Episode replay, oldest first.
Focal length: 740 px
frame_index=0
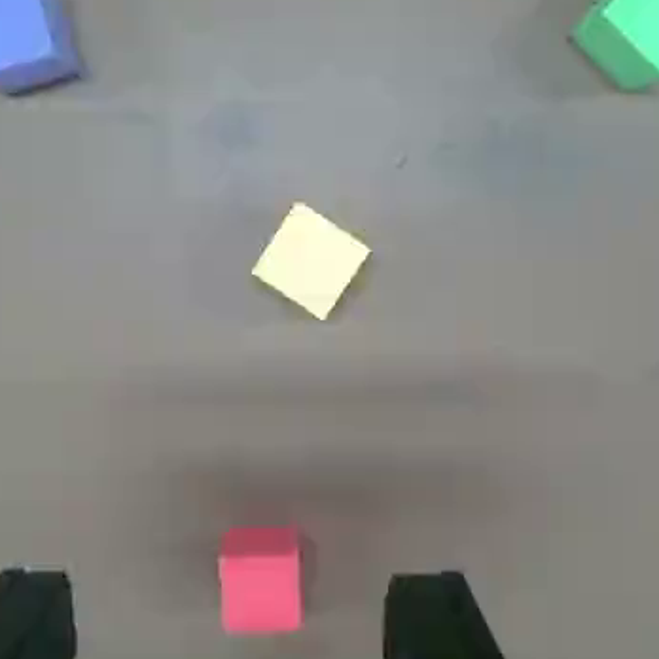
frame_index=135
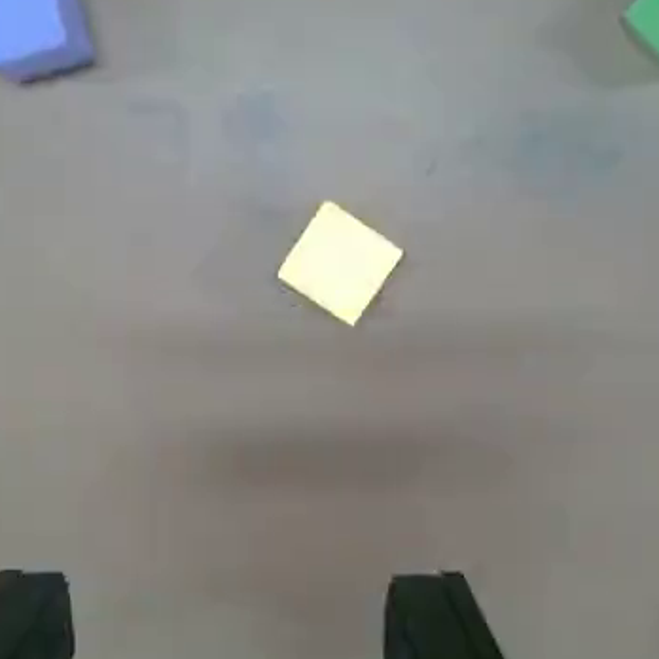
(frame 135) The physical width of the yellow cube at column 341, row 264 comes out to 2.5 inches.
